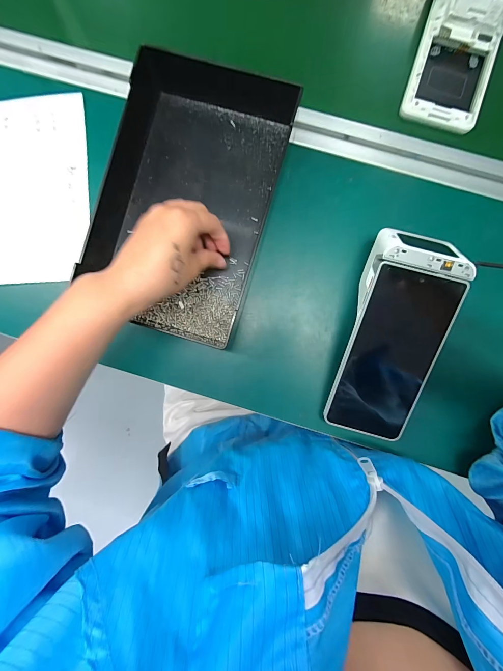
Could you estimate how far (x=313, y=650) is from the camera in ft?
0.419

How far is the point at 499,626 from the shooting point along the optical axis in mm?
139

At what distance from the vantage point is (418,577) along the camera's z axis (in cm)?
19.3

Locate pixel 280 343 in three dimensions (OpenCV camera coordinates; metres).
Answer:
(0.032, 0.009, 0.320)

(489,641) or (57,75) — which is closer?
(489,641)

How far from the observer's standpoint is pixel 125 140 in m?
0.286

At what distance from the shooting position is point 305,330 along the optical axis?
0.319 meters

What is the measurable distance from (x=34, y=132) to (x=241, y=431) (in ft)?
1.478

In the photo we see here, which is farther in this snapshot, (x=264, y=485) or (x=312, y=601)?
(x=264, y=485)

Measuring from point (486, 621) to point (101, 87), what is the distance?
546mm

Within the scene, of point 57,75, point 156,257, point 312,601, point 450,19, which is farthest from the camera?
point 57,75

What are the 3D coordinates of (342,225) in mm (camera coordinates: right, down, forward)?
(99, -119, 316)

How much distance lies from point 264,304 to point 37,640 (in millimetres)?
277

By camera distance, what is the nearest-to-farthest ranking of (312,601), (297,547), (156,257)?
(312,601)
(297,547)
(156,257)

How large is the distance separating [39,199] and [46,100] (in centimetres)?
11.1

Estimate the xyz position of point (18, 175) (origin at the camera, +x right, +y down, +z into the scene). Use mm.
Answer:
(-265, -182, 330)

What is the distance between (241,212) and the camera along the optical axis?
31.5 cm

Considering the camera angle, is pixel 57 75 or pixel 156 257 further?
pixel 57 75

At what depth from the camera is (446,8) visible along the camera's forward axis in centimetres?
29.7

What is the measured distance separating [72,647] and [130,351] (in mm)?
239

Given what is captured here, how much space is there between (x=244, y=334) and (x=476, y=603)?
25.1cm

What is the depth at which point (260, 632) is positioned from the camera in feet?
0.413

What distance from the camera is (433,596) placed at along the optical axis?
18.5 centimetres
